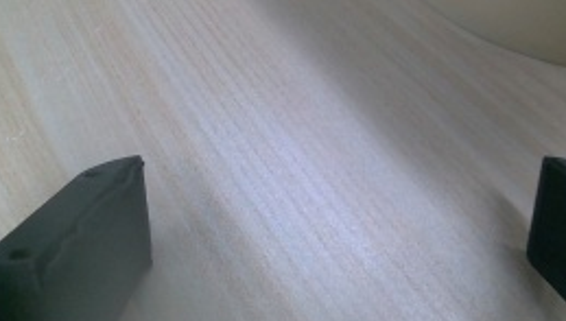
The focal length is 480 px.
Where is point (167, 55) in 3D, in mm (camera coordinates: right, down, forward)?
(-31, -29, 129)

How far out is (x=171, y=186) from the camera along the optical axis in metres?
0.11

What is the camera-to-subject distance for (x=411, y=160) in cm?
11.2

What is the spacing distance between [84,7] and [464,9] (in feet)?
0.35

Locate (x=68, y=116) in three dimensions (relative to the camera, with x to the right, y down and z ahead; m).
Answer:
(-0.054, -0.011, 0.121)

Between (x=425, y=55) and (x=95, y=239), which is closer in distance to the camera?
(x=95, y=239)

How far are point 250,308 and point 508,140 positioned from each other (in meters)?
0.07

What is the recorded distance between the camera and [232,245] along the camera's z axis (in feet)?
0.34

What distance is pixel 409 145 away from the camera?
0.374 feet

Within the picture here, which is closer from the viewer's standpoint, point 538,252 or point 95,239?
point 95,239

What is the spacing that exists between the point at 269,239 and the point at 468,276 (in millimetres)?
43

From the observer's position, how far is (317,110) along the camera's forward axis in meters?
0.12

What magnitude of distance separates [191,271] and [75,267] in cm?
3.6

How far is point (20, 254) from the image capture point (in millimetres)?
62

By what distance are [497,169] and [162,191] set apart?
0.08 m

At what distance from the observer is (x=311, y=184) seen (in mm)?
110

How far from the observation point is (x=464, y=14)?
12.7 cm

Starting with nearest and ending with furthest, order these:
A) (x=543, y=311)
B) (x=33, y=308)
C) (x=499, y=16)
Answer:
(x=33, y=308), (x=543, y=311), (x=499, y=16)

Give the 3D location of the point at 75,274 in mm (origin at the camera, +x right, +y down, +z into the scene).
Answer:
(-29, 16, 68)

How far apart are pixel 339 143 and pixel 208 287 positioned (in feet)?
0.15

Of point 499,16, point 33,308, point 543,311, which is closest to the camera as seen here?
point 33,308

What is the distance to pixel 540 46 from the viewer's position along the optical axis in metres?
0.12
